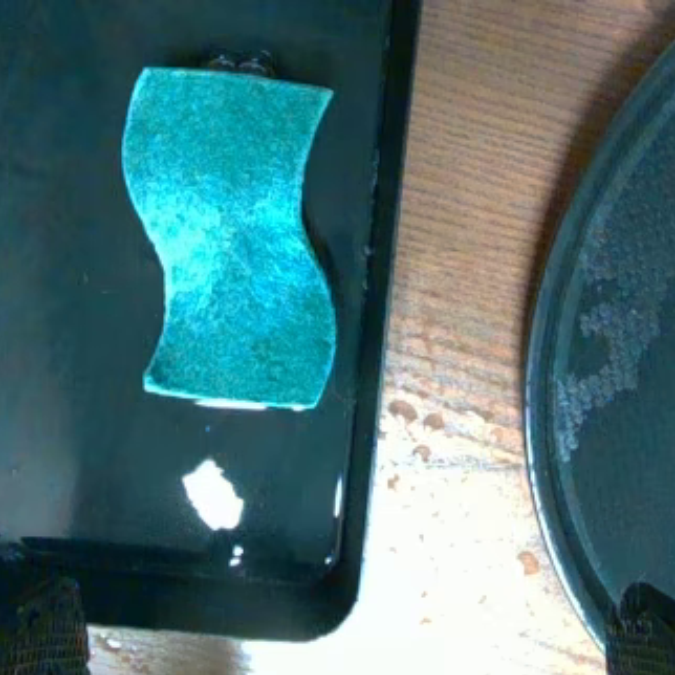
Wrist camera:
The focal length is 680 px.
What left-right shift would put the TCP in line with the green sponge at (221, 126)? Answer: 4.3 cm to the left or so.
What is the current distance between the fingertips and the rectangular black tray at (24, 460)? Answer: 22.6 cm in a straight line.
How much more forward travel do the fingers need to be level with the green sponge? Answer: Around 17.2 cm forward.
